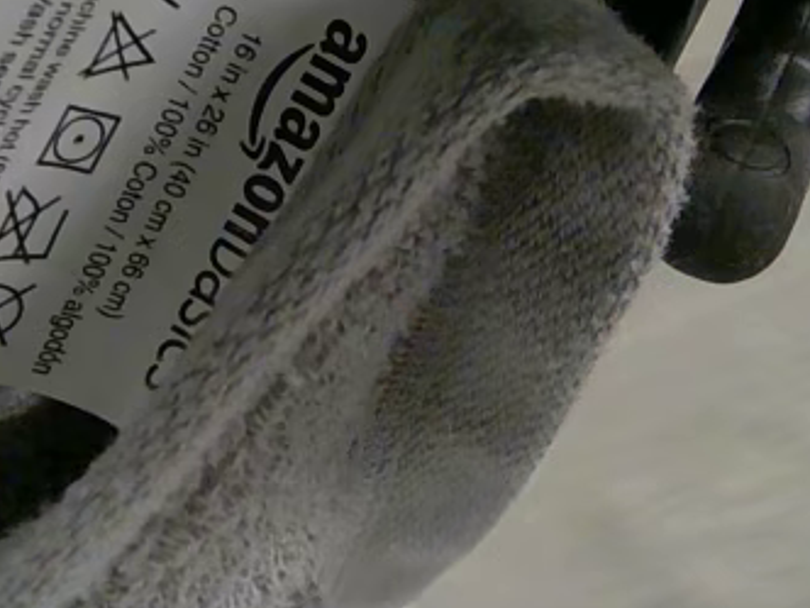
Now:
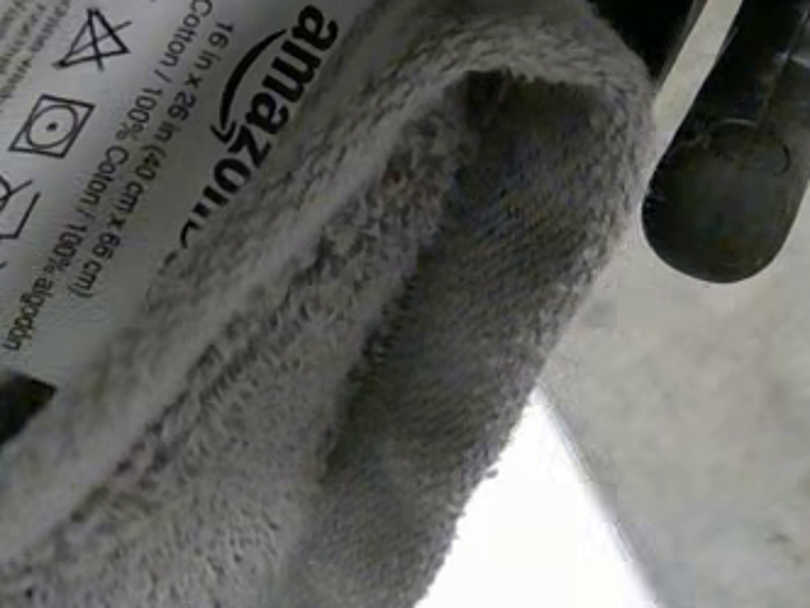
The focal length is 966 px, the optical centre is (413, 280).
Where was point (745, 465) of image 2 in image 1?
[585, 602]
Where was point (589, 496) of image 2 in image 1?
out of view
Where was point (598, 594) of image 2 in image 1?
out of view
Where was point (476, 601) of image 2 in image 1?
out of view
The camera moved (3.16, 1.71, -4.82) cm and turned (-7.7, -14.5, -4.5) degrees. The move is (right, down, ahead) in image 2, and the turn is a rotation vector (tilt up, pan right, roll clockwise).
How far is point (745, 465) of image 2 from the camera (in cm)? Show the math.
Match in image 1: (585, 602)
Lens distortion: small
Corrected for the turn = (585, 602) rotated by (7.7, 14.5, 4.5) degrees = (820, 504)
Disparity in x = 820 - 745 = 75 px
Pixels from centre = 820 - 413 = 407 px
Depth = (focal length * move right - pixels from centre * move ahead) / disparity = (966 * 3.16 - 407 * (-4.82)) / 75 = (3052.56 - (-1961.74)) / 75 = 5014.3 / 75 = 66.9 cm
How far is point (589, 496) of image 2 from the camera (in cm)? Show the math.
Match in image 1: out of view, so can't triangulate
Depth: about 72.3 cm
